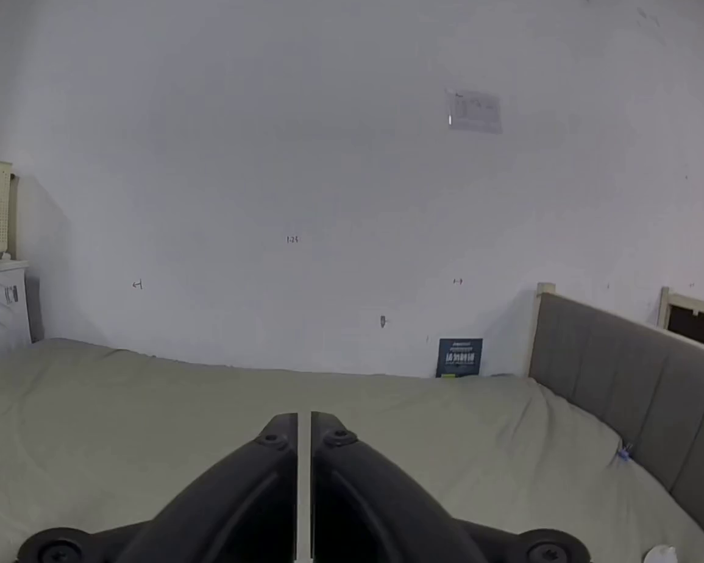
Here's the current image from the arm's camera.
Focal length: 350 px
What is the true 3D distance from point (458, 407) to point (109, 89)? Tell me briefly. -> Best guess: 1.851 m.
What is the true 3D distance from point (70, 428) to point (497, 268)? Tell me briefly. -> Best guess: 1.447 m.
What is the true 3D distance from point (497, 236) to point (35, 443)? Tell me briefly. -> Best guess: 1.554 m.
Quick one: depth of point (35, 443)? Tell me briefly. -> It's 0.494 m away.
distance from camera to point (497, 268)? Tell me briefly. -> Somewhere near 1.258 m.
